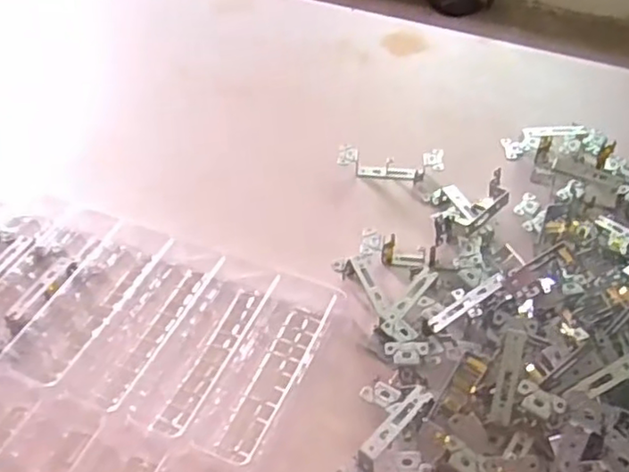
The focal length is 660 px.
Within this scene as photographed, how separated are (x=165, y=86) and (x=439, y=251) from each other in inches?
15.91

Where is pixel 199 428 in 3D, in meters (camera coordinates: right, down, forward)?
(-0.082, 0.138, 0.481)

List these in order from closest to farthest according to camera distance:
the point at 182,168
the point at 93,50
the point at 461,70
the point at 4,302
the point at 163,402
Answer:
the point at 163,402, the point at 4,302, the point at 182,168, the point at 461,70, the point at 93,50

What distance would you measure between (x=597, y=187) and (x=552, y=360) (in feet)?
0.83

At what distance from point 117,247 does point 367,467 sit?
0.31 metres

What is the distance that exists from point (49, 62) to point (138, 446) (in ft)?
1.89

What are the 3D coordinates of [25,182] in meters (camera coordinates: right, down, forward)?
(-0.287, -0.054, 0.680)

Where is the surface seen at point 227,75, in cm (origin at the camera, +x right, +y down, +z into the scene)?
(-10.6, -19.9, 82.5)

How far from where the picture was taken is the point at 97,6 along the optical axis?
1018 millimetres

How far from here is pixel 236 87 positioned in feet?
2.62

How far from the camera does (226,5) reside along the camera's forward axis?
990mm

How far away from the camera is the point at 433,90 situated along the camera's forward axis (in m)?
0.78

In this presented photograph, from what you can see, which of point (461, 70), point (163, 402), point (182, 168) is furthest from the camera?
point (461, 70)

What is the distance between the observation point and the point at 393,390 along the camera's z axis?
48.8 centimetres

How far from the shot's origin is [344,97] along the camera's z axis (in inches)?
30.58

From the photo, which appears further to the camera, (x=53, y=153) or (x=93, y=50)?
(x=93, y=50)

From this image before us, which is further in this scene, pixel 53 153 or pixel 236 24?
pixel 236 24

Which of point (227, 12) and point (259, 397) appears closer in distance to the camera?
point (259, 397)

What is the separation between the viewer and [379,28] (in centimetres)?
90.0

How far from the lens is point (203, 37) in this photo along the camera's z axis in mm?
914

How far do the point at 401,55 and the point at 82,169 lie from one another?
16.28 inches

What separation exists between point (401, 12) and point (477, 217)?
2304 mm

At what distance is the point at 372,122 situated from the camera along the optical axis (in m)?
0.74
